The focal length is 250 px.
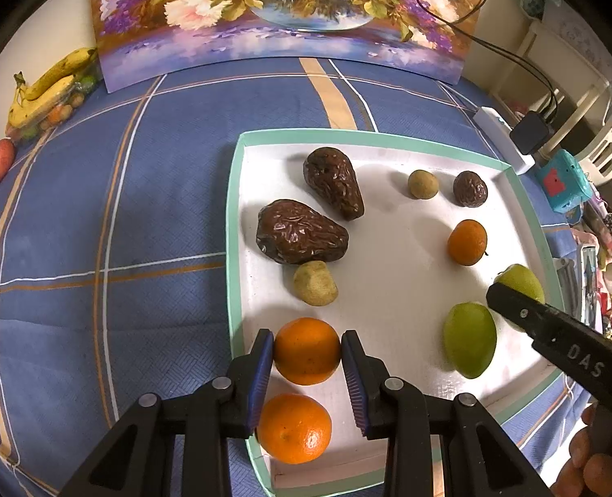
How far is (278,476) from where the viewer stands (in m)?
0.098

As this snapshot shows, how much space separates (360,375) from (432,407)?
0.092ft

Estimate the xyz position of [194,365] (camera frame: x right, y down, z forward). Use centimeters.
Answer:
(-6.6, 6.7, 12.3)

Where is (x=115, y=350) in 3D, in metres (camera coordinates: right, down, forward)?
(-0.124, 0.063, 0.117)

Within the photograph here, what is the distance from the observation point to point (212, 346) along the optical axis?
0.425 ft

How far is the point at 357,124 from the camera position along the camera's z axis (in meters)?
0.212

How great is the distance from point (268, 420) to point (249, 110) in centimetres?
24.1

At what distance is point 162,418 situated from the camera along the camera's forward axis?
5.3cm

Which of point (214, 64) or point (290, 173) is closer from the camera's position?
point (290, 173)

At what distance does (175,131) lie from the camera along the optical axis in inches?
7.46

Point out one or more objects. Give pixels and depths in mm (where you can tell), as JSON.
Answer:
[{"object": "wrinkled dark-brown avocado", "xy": [301, 232], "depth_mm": 133}, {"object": "flower painting", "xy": [284, 29]}, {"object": "orange", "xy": [307, 351], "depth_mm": 102}, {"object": "white tray", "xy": [394, 139], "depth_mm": 180}, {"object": "blue checked cloth", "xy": [138, 187], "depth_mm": 165}, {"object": "smaller dark wrinkled fruit", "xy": [470, 188], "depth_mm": 174}]

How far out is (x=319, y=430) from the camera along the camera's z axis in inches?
3.57

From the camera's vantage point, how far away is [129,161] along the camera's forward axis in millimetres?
174

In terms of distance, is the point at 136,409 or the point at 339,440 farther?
the point at 339,440

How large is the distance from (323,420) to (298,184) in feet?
0.499

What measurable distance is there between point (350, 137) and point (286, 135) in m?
0.049

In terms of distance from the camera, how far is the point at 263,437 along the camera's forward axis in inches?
3.50
